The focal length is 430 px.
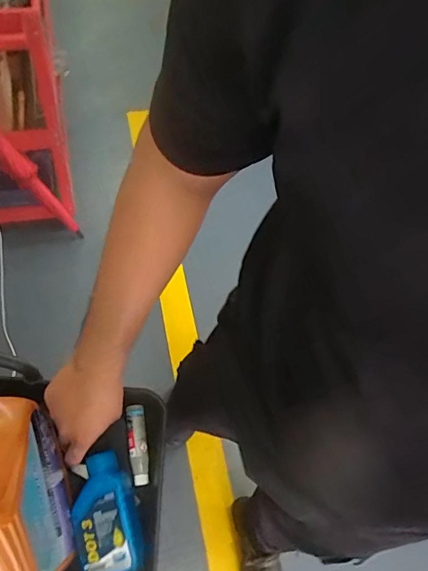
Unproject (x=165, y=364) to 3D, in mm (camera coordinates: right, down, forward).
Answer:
(-152, 244, 1288)

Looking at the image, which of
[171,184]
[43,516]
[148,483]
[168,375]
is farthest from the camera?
[168,375]

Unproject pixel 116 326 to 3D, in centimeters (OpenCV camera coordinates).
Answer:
(-10.5, 4.5, 44.8)

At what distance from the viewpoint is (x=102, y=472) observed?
0.504m

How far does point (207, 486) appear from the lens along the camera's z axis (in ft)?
4.038

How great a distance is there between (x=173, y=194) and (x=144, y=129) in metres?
0.062

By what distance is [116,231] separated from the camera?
0.414m

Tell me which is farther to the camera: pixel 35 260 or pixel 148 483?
pixel 35 260

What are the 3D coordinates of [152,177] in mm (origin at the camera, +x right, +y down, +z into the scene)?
(-59, -96, 400)

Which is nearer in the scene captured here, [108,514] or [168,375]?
[108,514]

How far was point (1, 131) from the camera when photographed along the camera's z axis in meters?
1.110

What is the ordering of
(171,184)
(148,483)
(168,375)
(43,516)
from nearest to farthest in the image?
(171,184) < (43,516) < (148,483) < (168,375)

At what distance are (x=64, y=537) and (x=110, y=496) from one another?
68mm

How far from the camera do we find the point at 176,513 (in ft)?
3.804

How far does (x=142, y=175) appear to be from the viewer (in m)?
0.400

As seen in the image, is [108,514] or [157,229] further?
[108,514]

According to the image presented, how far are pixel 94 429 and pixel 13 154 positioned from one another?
3.100 ft

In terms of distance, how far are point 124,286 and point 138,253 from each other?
37 millimetres

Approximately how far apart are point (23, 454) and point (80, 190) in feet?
4.196

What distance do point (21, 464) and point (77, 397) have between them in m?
0.093

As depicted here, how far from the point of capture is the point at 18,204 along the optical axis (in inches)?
53.27

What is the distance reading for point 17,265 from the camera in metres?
1.386

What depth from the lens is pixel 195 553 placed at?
1140 millimetres
